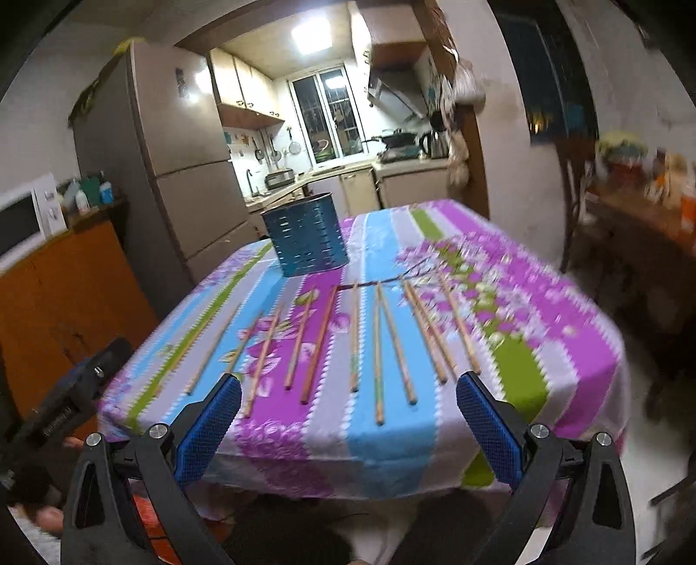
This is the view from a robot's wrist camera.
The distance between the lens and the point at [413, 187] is 1575 millimeters.
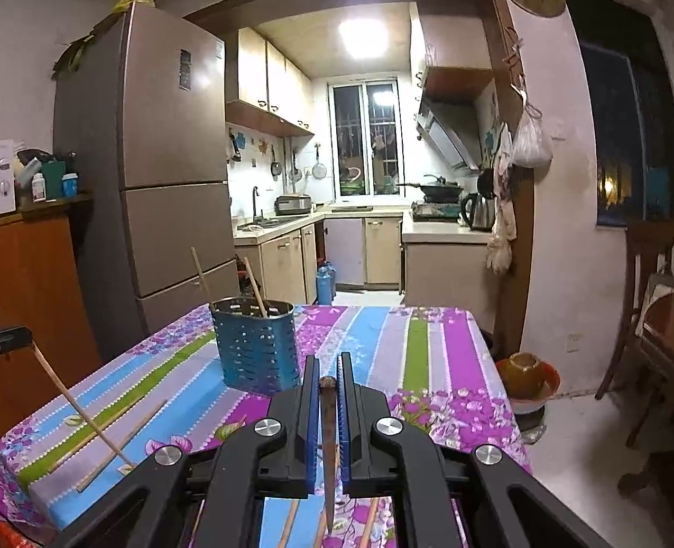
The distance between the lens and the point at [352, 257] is 3213 millimeters.
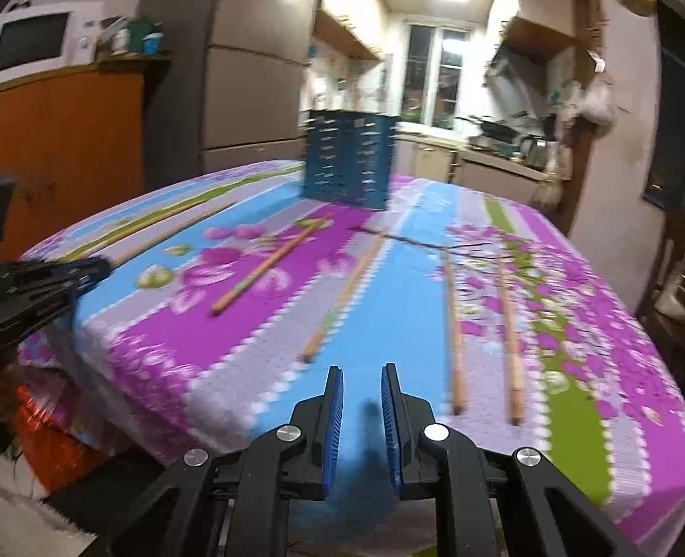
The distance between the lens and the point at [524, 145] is 1415 millimeters.
